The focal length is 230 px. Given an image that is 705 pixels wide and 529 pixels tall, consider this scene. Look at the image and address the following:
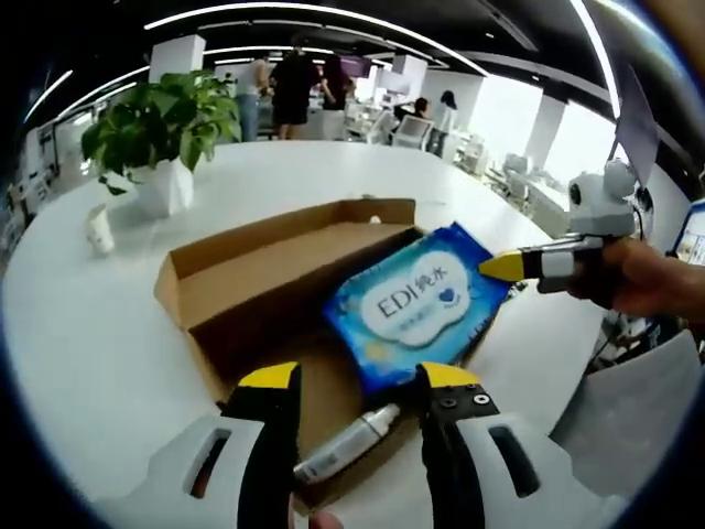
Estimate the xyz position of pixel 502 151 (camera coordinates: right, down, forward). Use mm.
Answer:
(3093, -2431, 3950)

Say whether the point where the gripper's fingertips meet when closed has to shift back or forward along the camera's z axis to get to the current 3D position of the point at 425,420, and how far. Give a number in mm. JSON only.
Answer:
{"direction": "back", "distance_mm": 54}

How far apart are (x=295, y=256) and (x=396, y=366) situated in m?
0.160

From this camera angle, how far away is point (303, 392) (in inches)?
8.02

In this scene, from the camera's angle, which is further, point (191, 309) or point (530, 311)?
point (530, 311)

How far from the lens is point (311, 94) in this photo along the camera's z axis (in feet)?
7.635

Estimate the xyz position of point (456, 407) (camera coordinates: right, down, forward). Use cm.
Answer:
(3.3, 4.9, 6.4)

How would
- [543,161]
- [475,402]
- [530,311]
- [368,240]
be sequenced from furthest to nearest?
1. [543,161]
2. [530,311]
3. [368,240]
4. [475,402]

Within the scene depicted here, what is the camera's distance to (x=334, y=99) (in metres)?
2.275

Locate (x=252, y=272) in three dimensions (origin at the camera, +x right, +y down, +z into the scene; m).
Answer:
(-0.114, 0.010, 0.230)

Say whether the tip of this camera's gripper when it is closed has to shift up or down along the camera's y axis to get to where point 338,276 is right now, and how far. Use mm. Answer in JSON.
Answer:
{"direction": "up", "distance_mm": 38}

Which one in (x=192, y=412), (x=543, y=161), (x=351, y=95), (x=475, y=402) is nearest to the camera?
(x=475, y=402)

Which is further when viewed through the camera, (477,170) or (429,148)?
(477,170)

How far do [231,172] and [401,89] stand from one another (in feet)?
13.352

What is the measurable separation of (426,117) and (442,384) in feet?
11.184

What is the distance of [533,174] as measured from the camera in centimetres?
304.3

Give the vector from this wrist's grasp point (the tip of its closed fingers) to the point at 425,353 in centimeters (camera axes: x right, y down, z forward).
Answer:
(5.7, 2.4, 5.5)

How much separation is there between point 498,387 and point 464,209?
53.0 cm

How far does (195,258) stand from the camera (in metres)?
0.252

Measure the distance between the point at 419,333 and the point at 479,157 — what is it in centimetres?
485.8

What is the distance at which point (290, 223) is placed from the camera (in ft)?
1.127

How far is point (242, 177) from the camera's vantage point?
21.09 inches

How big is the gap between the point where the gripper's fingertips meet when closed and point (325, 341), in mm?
138

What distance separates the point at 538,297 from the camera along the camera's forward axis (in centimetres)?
39.6

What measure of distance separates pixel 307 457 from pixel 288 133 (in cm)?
298.9

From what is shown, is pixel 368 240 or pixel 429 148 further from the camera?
pixel 429 148

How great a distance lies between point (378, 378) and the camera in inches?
6.89
